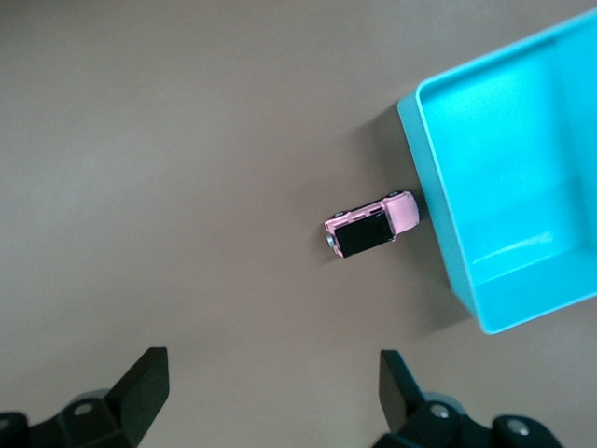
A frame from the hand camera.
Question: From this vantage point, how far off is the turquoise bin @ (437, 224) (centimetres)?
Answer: 49.4 centimetres

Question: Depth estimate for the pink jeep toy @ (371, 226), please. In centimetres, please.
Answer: 47.3 centimetres

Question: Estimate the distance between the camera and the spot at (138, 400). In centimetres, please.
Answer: 12.2 centimetres

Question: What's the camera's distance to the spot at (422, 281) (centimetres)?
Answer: 54.5 centimetres

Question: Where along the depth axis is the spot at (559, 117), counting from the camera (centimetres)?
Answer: 49.3 centimetres

